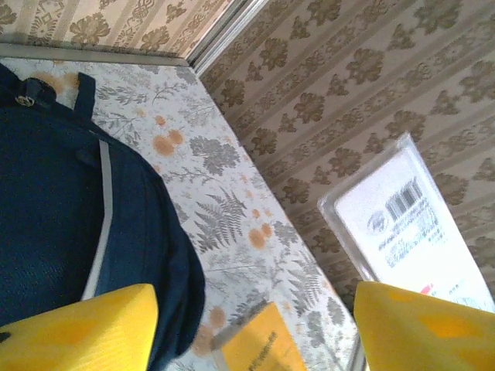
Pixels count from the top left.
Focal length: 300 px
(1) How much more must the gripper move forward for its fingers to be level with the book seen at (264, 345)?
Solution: 22.5 centimeters
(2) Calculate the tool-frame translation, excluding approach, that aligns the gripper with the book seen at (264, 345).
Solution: right 1.8 centimeters, down 33.3 centimeters
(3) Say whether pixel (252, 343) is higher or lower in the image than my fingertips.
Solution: lower
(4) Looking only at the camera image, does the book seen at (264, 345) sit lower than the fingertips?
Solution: yes
